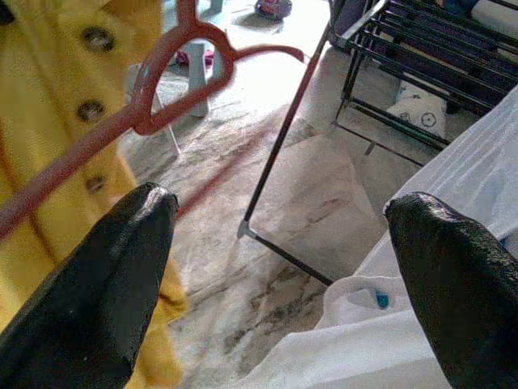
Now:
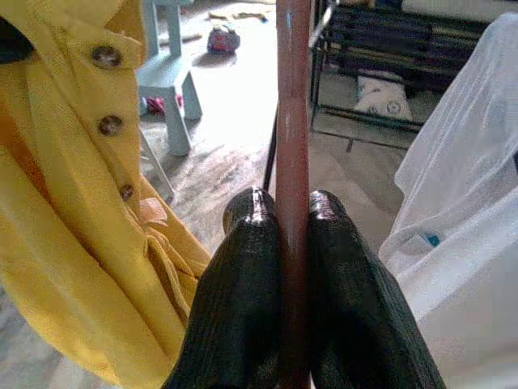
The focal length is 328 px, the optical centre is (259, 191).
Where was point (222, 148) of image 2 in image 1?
[240, 119]
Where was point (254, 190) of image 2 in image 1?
moved
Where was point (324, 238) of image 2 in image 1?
on the gripper
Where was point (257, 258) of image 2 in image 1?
on the gripper
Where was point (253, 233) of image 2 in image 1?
on the gripper
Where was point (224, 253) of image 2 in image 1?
on the gripper
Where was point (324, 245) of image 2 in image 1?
on the gripper
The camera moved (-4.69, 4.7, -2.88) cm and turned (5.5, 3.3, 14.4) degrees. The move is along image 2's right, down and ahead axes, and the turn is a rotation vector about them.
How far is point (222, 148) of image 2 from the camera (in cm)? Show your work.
Same point in image 1: (240, 119)
Lens distortion: small
With the camera's turn undone = (240, 119) rotated by (-5.5, -3.3, -14.4) degrees = (208, 160)
Parallax in x = 208 − 222 = -14 px
Pixels from centre = 208 − 259 = -51 px
Depth = (focal length × move right − pixels from centre × move ahead) / parallax = (328 × (-4.69) − (-51) × (-2.88)) / (-14) = (-1538.32 − 146.88) / (-14) = -1685.2 / (-14) = 120.4 cm
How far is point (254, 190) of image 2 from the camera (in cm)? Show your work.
Same point in image 1: it moved, so can't triangulate
Estimated depth ≈ 8.9 cm
